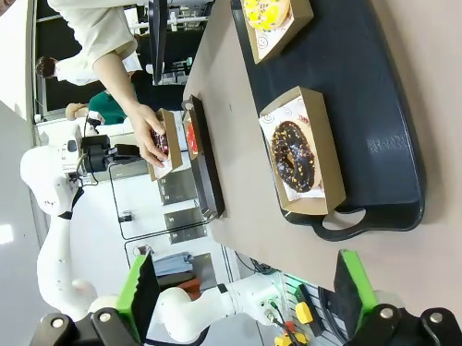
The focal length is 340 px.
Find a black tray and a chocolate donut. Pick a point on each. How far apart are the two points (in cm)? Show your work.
Black tray: pixel (336, 57), depth ≈ 33.5 cm
Chocolate donut: pixel (294, 155), depth ≈ 40.7 cm
Offset across the image ≈ 10.9 cm
Depth offset = 40.7 - 33.5 = 7.2 cm
Distance = √(offset across the image² + depth offset²) = √(10.9² + 7.2²) = 13.1 cm
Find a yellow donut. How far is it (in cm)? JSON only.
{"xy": [267, 5], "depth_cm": 37.9}
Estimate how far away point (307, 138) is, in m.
0.37
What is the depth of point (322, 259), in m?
0.46
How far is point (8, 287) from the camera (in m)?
2.43
